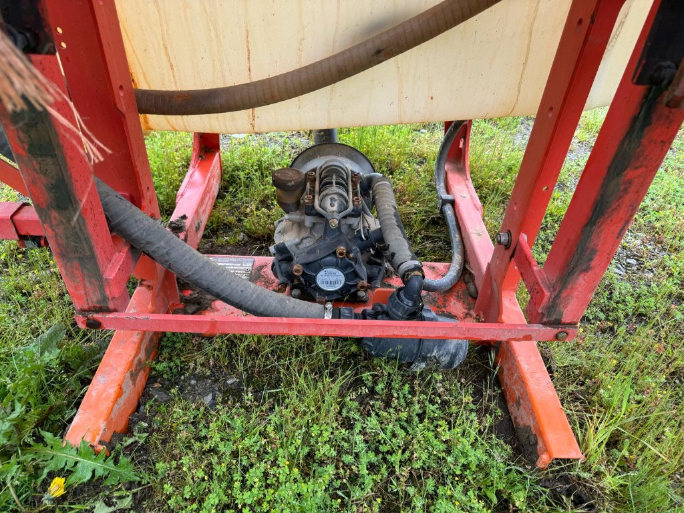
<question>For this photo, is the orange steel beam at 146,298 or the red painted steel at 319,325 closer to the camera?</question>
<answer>the red painted steel</answer>
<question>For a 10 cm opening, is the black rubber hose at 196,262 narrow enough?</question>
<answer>yes</answer>
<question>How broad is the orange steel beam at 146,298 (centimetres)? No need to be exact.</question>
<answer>7 cm</answer>
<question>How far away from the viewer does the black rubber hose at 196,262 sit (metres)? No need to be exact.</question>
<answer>1.14 m</answer>
